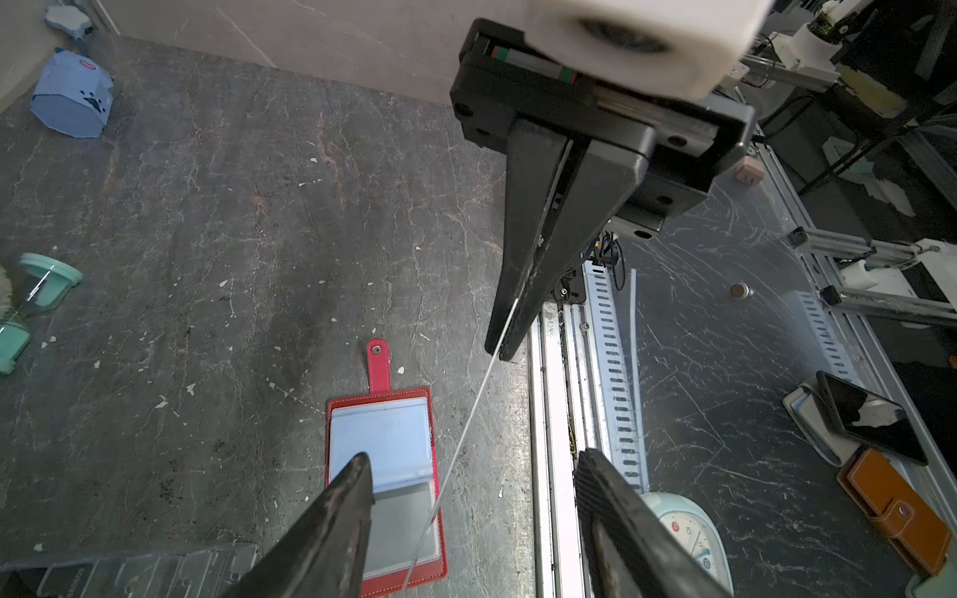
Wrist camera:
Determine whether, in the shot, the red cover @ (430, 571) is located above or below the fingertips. In the shot, the red cover @ (430, 571) is below the fingertips.
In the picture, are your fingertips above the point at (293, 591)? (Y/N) Y.
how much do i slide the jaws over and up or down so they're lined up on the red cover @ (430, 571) Move 40 millimetres left and 259 millimetres down to align with the red cover @ (430, 571).
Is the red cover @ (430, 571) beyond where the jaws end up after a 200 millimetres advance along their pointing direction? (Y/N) N
